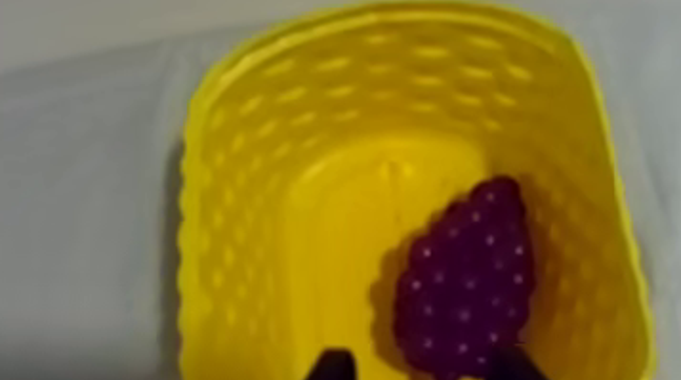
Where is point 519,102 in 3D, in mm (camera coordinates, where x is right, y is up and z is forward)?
(95, 47, 386)

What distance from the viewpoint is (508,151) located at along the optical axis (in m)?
0.415

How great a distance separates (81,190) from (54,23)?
0.118 metres

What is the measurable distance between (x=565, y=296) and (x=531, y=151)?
85mm

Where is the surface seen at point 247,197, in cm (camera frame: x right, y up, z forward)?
(-5.0, -0.4, 39.4)

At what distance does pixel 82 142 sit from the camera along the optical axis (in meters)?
0.478

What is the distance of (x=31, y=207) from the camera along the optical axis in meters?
0.463

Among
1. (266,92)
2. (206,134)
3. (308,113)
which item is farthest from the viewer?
(308,113)

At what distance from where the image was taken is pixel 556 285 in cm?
35.3

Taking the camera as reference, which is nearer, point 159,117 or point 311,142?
point 311,142

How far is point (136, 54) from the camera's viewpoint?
50.1cm

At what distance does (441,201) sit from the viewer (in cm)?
42.5

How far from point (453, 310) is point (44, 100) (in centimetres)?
32.6

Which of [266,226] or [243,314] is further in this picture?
[266,226]

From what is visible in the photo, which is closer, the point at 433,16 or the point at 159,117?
the point at 433,16

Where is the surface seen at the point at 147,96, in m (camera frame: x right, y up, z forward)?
(-0.130, 0.063, 0.485)

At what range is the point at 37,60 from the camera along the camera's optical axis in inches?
19.85

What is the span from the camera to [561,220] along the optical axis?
350mm

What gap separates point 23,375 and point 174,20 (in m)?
0.251

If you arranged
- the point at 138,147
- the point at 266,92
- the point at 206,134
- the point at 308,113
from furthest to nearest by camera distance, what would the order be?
the point at 138,147
the point at 308,113
the point at 266,92
the point at 206,134

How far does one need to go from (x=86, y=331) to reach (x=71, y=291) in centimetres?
2.9

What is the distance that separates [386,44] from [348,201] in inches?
3.96

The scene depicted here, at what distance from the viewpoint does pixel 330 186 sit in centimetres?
43.7
